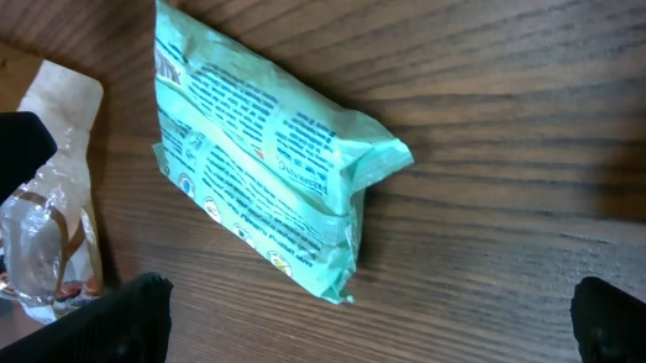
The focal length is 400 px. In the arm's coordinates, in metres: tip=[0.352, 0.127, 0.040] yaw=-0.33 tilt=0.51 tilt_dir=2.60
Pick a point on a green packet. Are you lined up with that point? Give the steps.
Green packet: pixel (274, 156)
Spot straight below the gripper: (452, 211)
Gap right in the picture ≈ -0.052 m
Gap up in the picture ≈ 0.019 m
Picture right, in the arm's axes = (cos(yaw), sin(yaw)) = (cos(-0.33), sin(-0.33)) = (0.946, -0.324)
Picture up, in the arm's axes = (-sin(yaw), cos(yaw)) = (0.324, 0.946)
Move = gap right × picture right + gap up × picture up = -0.052 × (0.946, -0.324) + 0.019 × (0.324, 0.946) = (-0.043, 0.035) m
Goal = tip + move = (0.352, 0.127) + (-0.043, 0.035) = (0.309, 0.162) m
Length of the move = √((-0.043)² + 0.035²) = 0.055 m
Lined up (within 0.02 m)? 0.055 ≥ 0.02, so no
